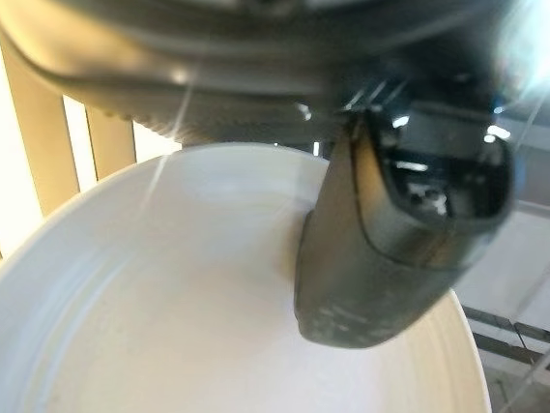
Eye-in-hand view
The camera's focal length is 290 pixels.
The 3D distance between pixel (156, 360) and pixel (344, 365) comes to 2.5 inches.
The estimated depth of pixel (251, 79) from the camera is 2.6 inches.
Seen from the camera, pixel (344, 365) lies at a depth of 4.0 inches.
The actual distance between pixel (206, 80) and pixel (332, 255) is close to 1.9 inches.
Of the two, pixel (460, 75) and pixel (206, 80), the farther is pixel (460, 75).
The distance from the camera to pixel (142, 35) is 2.3 inches.
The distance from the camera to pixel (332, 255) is 2.6 inches.
